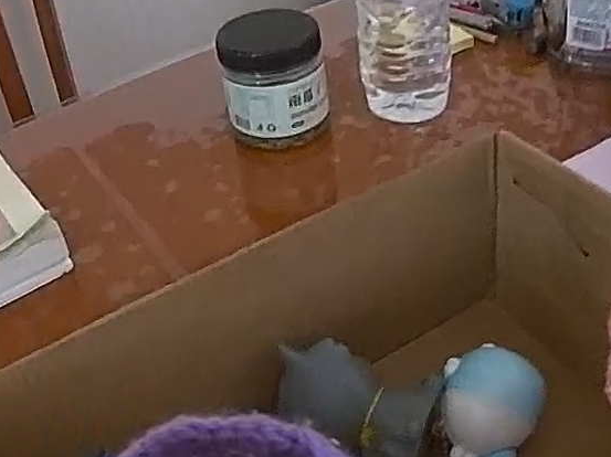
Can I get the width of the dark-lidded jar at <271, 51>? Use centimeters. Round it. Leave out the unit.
7
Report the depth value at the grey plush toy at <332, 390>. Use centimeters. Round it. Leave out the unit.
34
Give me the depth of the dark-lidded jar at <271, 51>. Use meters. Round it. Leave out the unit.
0.52
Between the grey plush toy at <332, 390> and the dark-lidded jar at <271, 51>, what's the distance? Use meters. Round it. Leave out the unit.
0.26
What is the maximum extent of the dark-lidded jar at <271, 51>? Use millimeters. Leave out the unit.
97
